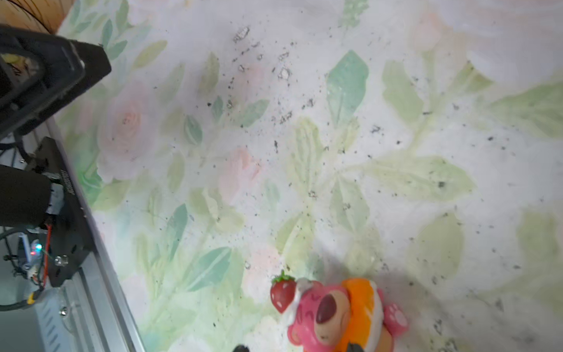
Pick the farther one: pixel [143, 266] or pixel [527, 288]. pixel [143, 266]
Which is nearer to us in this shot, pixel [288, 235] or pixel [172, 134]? pixel [288, 235]
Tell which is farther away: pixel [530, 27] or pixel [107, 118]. pixel [107, 118]
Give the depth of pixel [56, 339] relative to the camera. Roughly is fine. around 280 millimeters
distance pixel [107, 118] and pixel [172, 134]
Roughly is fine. around 125 millimeters
